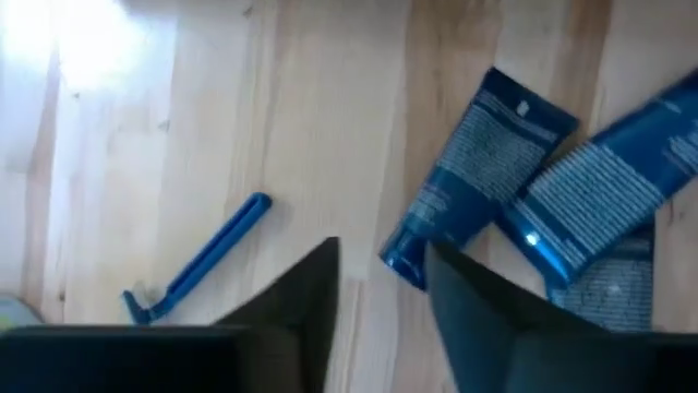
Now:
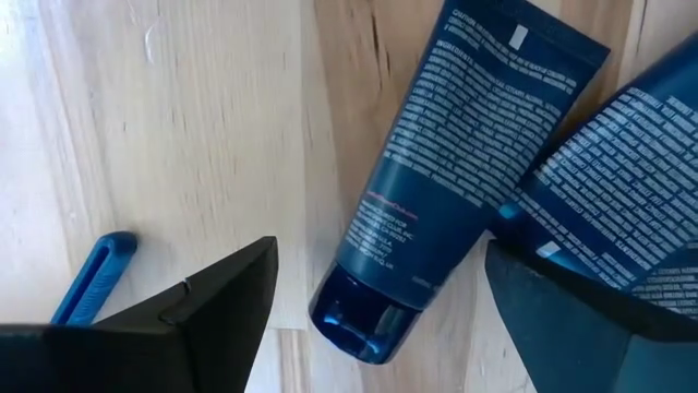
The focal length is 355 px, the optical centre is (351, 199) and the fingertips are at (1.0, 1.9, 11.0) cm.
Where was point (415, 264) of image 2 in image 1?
[448, 224]
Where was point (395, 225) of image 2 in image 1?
[438, 201]
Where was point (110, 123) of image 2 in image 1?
[274, 131]
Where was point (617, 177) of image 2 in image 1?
[576, 193]
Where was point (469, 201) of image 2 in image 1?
[483, 194]
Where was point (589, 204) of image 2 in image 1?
[559, 209]
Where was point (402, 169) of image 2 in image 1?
[446, 172]
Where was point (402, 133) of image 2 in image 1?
[448, 152]
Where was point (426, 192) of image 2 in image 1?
[458, 185]
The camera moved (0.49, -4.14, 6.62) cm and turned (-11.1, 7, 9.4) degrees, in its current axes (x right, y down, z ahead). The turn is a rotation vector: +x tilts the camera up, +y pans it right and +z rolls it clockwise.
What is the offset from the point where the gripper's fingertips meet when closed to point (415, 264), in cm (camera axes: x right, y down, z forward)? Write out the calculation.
Same point in image 1: (448, 224)
Lens distortion: small
With the camera's turn undone = (448, 224) rotated by (11.1, -7, -9.4) degrees = (401, 143)
Shift in y = 143 − 264 = -121 px
Pixels from centre = 143 − 199 = -56 px
Depth = (focal length × move down − pixels from centre × move ahead) / shift = (355 × (-4.14) − (-56) × 6.62) / (-121) = (-1469.7 − (-370.72)) / (-121) = -1098.98 / (-121) = 9.1 cm
Right of the camera = (x − centre x) × depth / focal length = (415 − 351) × 9.1 / 355 = 1.6 cm
Down from the camera = (y − centre y) × depth / focal length = (264 − 199) × 9.1 / 355 = 1.7 cm
Offset = (right, down, depth) − fingertips = (1.6, 1.7, 9.1) − (1.0, 1.9, 11.0) = (0.6, -0.2, -1.9) cm
If I closed now, would that point be between the fingertips? yes
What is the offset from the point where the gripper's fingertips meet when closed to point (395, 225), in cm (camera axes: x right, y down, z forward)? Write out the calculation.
Same point in image 1: (438, 201)
Lens distortion: small
With the camera's turn undone = (438, 201) rotated by (11.1, -7, -9.4) degrees = (388, 122)
Shift in y = 122 − 225 = -103 px
Pixels from centre = 122 − 199 = -77 px
Depth = (focal length × move down − pixels from centre × move ahead) / shift = (355 × (-4.14) − (-77) × 6.62) / (-103) = (-1469.7 − (-509.74)) / (-103) = -959.96 / (-103) = 9.3 cm
Right of the camera = (x − centre x) × depth / focal length = (395 − 351) × 9.3 / 355 = 1.2 cm
Down from the camera = (y − centre y) × depth / focal length = (225 − 199) × 9.3 / 355 = 0.7 cm
Offset = (right, down, depth) − fingertips = (1.2, 0.7, 9.3) − (1.0, 1.9, 11.0) = (0.2, -1.2, -1.7) cm
If I closed now, would that point be between the fingertips? maybe
